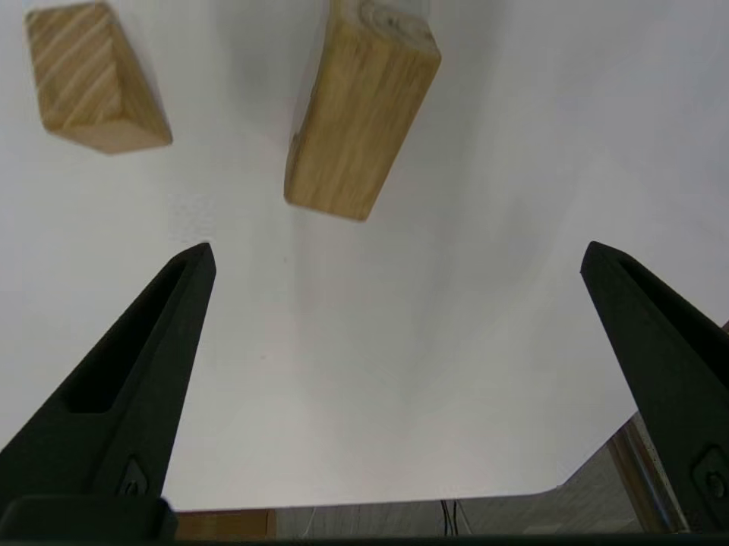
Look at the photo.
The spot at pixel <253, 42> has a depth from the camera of 15.5cm.
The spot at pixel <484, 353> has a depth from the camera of 29.3cm.
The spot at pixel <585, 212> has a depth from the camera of 21.6cm.
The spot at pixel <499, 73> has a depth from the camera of 16.7cm.
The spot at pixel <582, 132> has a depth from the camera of 18.6cm.
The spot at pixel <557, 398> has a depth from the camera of 34.2cm.
